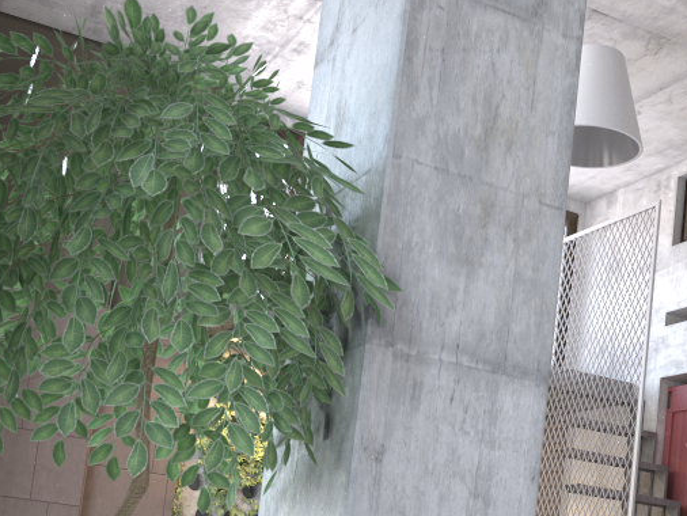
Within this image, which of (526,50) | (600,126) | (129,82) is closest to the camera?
(129,82)

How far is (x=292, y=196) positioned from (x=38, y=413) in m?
0.66

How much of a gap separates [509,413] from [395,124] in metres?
0.59

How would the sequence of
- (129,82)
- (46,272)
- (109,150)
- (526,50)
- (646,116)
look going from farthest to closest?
(646,116) > (526,50) > (129,82) > (46,272) > (109,150)

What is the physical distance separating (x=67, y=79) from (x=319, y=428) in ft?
2.60

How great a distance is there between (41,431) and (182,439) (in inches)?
11.4

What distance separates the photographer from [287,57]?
9.42 m

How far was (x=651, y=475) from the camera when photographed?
31.1 ft

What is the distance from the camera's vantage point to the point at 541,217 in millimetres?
2435

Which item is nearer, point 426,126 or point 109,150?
point 109,150

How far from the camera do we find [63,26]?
946 cm

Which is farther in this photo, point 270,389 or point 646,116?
point 646,116

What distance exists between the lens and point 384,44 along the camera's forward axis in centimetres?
247

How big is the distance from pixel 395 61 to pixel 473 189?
0.93 ft

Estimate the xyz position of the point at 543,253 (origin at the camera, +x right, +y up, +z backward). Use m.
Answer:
(0.40, 0.01, -2.42)

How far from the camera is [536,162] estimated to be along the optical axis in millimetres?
2458

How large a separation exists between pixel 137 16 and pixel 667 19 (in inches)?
250

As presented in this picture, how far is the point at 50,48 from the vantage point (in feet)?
7.48

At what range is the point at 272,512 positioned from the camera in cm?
250

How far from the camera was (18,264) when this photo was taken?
2047 mm

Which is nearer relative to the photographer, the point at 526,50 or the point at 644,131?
the point at 526,50

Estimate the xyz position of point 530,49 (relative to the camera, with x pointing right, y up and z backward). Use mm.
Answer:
(380, 414, -2506)

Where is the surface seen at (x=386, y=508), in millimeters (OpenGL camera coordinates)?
(77, -460, -2163)
